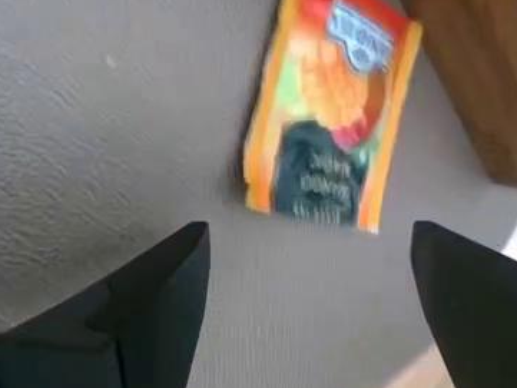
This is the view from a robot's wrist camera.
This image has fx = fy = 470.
* **the orange-yellow tea sachet distance (gripper tips) (centimetres):** 4.8
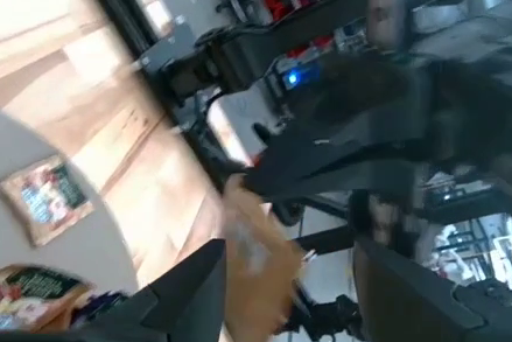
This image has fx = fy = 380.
* **the brownish sachet @ x=257, y=265 distance (gripper tips) (centimetres):** 4.2
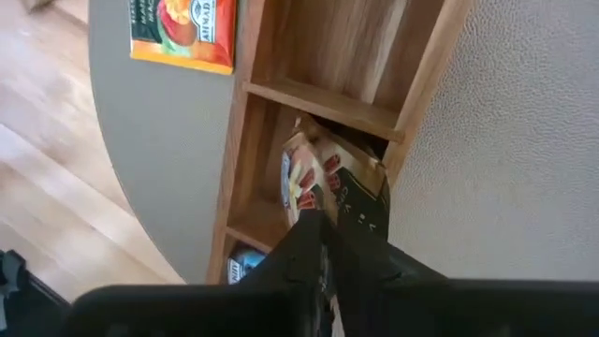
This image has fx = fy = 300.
* **the pale beige tea sachet @ x=312, y=172 distance (gripper tips) (centimetres):** 2.3
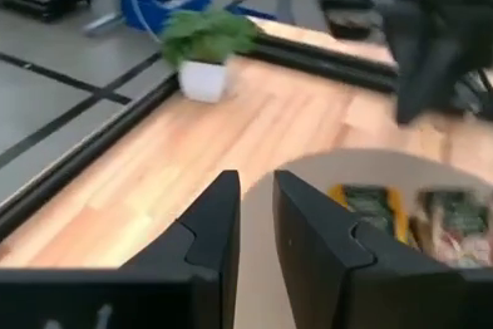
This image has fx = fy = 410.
* **the small potted plant @ x=205, y=48 distance (gripper tips) (centimetres):** 44.5
